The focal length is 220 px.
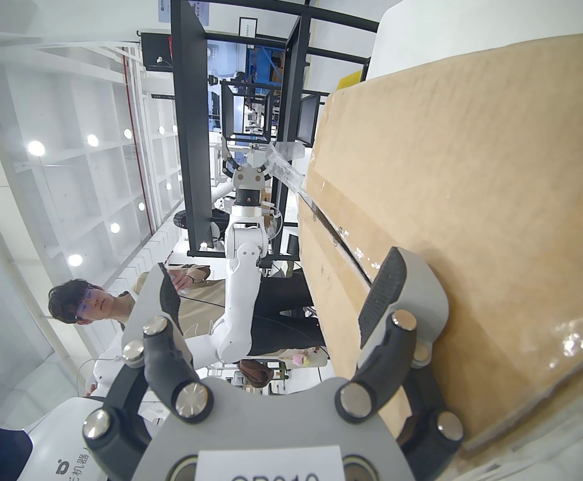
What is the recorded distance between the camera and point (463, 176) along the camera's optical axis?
7.9cm

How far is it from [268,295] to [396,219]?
88.1cm

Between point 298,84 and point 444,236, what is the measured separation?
721 mm

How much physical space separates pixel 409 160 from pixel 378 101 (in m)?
0.06

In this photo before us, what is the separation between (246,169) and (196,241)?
1.459 ft

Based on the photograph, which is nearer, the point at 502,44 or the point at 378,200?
the point at 378,200

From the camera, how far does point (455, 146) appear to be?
0.268 feet

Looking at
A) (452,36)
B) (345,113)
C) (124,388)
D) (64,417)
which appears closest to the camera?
(124,388)

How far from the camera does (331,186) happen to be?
0.652ft

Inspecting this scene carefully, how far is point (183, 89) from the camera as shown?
0.61 metres

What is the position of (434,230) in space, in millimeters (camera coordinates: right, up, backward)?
(63, 4, -92)

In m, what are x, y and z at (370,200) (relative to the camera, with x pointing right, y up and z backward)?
(0.054, 0.025, -0.139)

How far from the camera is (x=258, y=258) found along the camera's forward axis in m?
0.51

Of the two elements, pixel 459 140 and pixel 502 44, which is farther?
pixel 502 44

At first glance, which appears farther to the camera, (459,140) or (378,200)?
(378,200)

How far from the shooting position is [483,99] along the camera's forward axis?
7.2 cm

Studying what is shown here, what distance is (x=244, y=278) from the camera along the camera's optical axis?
524 millimetres

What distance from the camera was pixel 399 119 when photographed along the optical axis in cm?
11.5

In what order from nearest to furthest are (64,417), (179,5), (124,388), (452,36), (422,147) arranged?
(124,388) → (422,147) → (452,36) → (64,417) → (179,5)

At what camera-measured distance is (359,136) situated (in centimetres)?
15.6

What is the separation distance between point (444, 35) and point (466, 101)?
1.102ft

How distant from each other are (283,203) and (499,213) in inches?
29.57

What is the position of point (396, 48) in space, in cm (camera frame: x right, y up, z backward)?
(20.5, 35.3, -37.7)
